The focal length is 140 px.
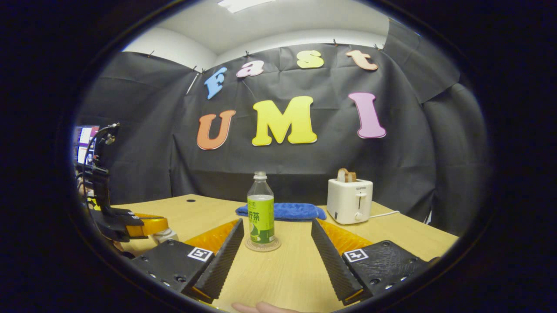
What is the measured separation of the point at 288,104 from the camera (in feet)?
2.491

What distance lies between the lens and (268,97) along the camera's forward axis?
2.678ft

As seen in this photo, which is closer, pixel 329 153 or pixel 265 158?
pixel 329 153

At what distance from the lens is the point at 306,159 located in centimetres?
68.3

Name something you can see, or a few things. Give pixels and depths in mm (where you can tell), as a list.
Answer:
- green-labelled water bottle (261, 213)
- blue towel (283, 211): 533 mm
- white toaster (350, 200): 379 mm
- white teapot (167, 237)
- round coaster (264, 248): 273 mm

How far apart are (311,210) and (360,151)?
0.384 metres

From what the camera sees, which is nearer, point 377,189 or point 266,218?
point 266,218

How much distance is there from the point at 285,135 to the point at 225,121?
1.578 feet

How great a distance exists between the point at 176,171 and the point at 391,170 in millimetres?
1538

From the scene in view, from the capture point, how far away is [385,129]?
0.528 meters

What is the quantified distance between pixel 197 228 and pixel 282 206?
37.9 centimetres

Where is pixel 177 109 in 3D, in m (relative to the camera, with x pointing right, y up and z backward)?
(-1.023, 0.572, -1.017)

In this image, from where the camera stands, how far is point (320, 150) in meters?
0.666

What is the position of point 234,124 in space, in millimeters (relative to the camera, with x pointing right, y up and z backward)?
(-303, 266, -867)

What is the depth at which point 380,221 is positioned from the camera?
0.353 m

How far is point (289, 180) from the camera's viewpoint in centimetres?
69.6

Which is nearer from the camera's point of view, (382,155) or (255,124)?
(382,155)

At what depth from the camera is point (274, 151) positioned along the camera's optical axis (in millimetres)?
742
